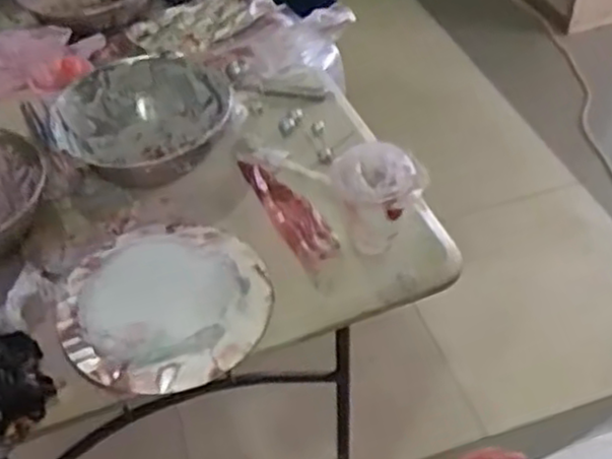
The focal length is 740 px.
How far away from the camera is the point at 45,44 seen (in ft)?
3.540

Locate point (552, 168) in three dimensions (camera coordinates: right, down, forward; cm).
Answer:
(64.7, -16.1, 194.9)

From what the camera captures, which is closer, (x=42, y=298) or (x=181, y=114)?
(x=42, y=298)

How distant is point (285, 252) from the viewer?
0.915 meters

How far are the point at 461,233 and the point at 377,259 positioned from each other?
3.590 ft

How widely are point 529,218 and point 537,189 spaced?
0.081 meters

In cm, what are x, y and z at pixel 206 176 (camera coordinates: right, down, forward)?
(-13.7, -7.3, 101.9)

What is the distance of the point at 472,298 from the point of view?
1904 millimetres

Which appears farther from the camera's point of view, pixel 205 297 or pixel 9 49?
pixel 9 49

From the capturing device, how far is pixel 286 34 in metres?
1.120

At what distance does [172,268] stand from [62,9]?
57.3 centimetres

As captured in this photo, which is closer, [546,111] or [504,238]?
[504,238]

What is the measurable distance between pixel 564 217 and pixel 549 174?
12.1cm

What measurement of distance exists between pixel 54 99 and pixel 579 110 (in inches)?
69.33

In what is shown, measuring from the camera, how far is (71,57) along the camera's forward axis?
109.8 cm

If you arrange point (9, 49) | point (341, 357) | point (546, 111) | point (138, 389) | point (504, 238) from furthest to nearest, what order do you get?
point (546, 111) > point (504, 238) > point (341, 357) > point (9, 49) > point (138, 389)

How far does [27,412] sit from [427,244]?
0.503 m

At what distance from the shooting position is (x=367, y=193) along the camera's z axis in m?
0.839

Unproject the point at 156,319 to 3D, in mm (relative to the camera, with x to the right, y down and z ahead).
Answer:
(-172, 104, 853)

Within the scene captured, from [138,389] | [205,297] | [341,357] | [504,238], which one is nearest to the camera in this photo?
[138,389]

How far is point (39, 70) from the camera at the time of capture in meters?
1.083

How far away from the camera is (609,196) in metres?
1.909

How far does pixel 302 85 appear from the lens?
3.798 ft
